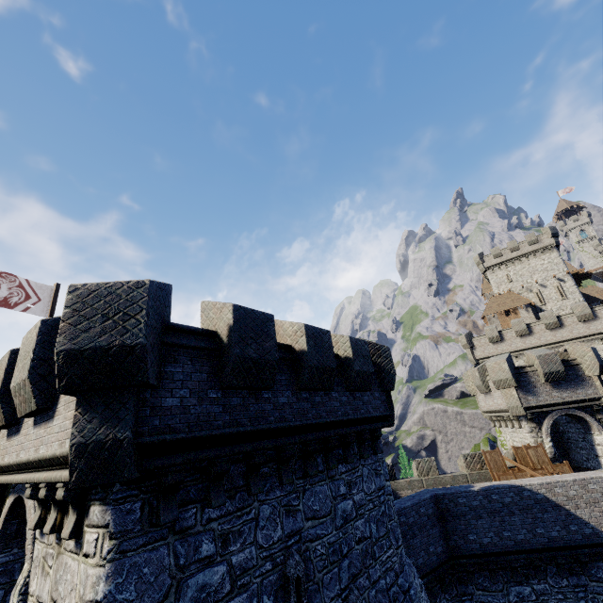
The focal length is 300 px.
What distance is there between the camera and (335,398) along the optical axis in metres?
9.48

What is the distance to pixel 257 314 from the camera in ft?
23.8

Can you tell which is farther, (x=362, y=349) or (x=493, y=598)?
(x=493, y=598)

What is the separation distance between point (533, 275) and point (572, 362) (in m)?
34.2

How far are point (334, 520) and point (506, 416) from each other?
61.9 ft

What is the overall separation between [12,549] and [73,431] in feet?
22.6

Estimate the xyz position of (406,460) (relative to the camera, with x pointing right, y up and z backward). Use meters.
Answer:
(22.52, -34.03, -64.62)

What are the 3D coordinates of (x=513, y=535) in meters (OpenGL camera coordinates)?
(10.00, -11.07, -14.25)

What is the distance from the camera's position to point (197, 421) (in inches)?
225

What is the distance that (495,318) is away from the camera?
4781cm

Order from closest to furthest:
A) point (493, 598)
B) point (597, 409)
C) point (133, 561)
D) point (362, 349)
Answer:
point (133, 561) → point (362, 349) → point (493, 598) → point (597, 409)

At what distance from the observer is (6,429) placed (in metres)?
7.89

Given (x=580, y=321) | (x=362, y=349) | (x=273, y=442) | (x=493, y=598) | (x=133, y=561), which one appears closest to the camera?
(x=133, y=561)

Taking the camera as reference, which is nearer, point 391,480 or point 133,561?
point 133,561

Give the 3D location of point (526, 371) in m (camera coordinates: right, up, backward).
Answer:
(15.16, -4.74, -20.34)

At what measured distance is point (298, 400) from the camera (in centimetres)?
809

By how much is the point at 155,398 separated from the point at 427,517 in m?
15.2

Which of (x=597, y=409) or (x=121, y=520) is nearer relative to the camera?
(x=121, y=520)

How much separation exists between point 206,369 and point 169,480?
6.53 feet

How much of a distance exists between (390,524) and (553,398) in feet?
53.6

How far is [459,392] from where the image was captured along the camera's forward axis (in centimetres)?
7756

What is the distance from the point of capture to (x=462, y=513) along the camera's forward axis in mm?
14875

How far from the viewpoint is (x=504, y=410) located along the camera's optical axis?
21.0 m
